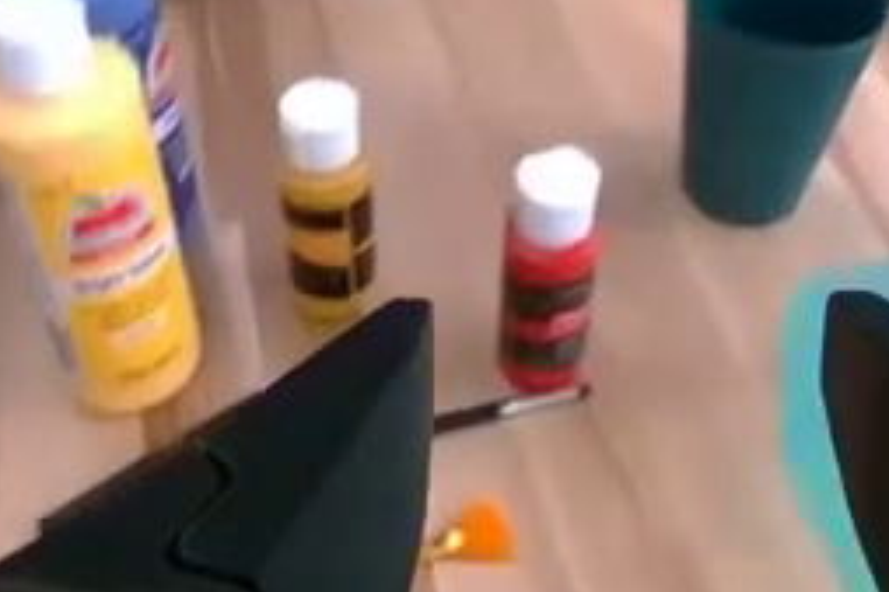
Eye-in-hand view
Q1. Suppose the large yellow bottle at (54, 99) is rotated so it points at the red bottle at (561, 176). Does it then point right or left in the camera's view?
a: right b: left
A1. a: right

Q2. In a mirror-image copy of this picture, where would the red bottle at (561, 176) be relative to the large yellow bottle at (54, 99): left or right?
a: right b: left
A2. b: left

